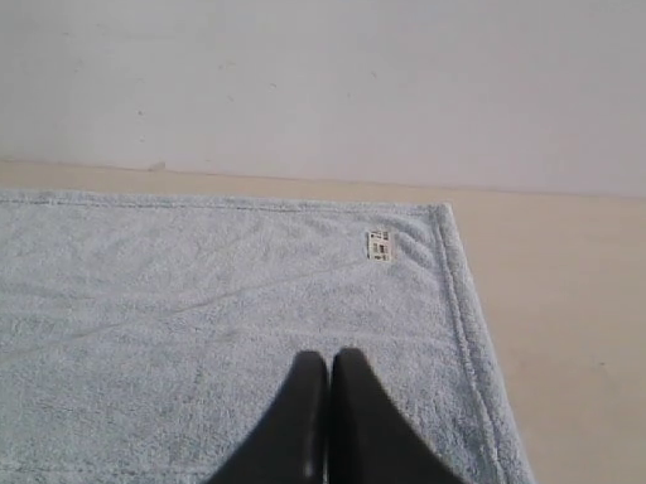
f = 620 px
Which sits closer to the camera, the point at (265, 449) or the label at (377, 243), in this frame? point at (265, 449)
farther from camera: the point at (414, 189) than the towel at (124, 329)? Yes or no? yes
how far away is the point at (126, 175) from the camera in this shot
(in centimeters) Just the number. 70.0
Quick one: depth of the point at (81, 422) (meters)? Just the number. 0.371
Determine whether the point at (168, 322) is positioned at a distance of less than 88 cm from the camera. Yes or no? yes
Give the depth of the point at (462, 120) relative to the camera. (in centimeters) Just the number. 64.9
